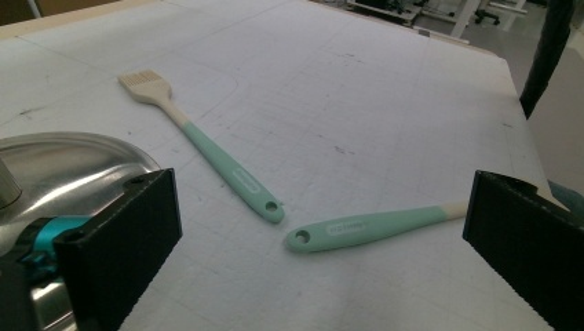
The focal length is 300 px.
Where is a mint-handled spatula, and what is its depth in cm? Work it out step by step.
Position in the image: (342, 232)
Opposite edges: (375, 214), (379, 239)
Apparent size = √((379 − 375)² + (239 − 214)²) = 25 px
Real size ≈ 1.5 cm
Depth = focal length × real size / apparent size = 300 × 1.5 / 25 = 18.0 cm
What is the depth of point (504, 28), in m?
3.339
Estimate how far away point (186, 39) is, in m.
0.356
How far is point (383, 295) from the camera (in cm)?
15.4
